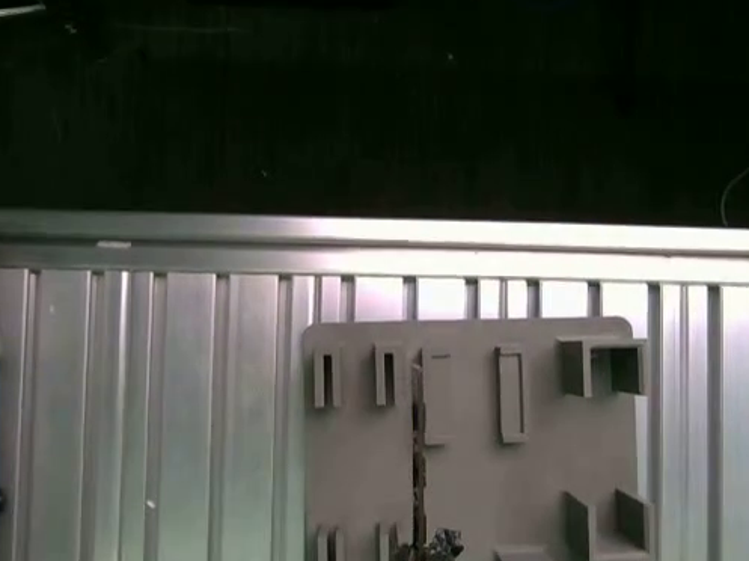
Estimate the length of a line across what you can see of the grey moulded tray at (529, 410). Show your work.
Physical size ≈ 20.6 cm
Edge pixels: (306, 477), (636, 473)
Apparent size = √((636 - 306)² + (477 - 473)²) = 330 px
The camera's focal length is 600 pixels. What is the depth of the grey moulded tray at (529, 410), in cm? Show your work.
Distance from the camera = focal length · physical size / apparent size = 600 · 20.6 / 330 = 37.5 cm
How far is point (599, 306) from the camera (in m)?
0.384
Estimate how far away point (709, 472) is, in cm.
38.1
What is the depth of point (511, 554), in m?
0.361
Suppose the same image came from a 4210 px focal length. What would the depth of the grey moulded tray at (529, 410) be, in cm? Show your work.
Distance from the camera = focal length · physical size / apparent size = 4210 · 20.6 / 330 = 262.8 cm
